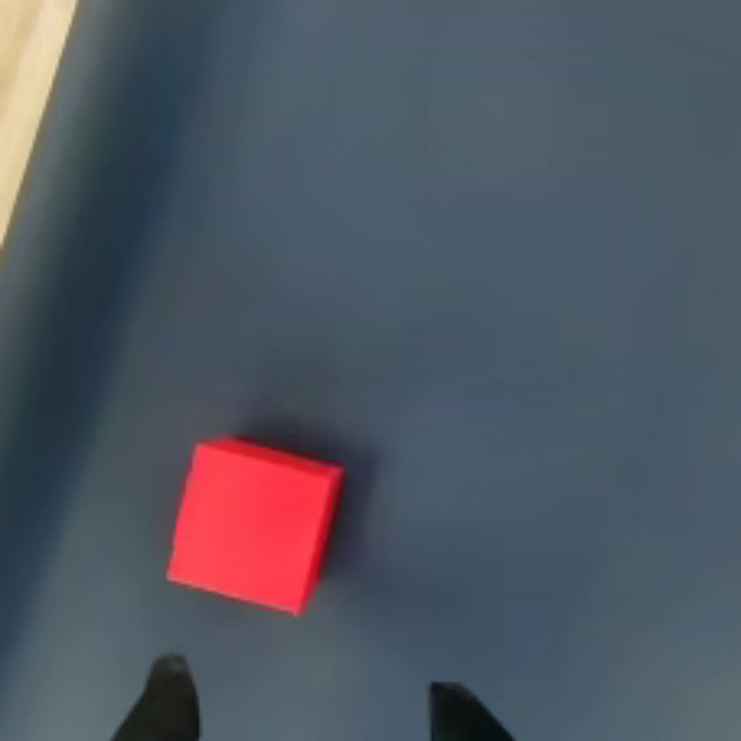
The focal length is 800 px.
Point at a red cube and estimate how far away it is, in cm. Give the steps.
Pixel: (256, 507)
Opposite edges: (180, 505), (325, 541)
Size in pixels = √((325 - 180)² + (541 - 505)²) = 149 px
Real size ≈ 3.3 cm
Distance from the camera = focal length · real size / size in pixels = 800 · 3.3 / 149 = 17.7 cm
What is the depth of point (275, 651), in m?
0.19
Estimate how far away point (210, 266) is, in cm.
18.5
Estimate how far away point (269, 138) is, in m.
0.18
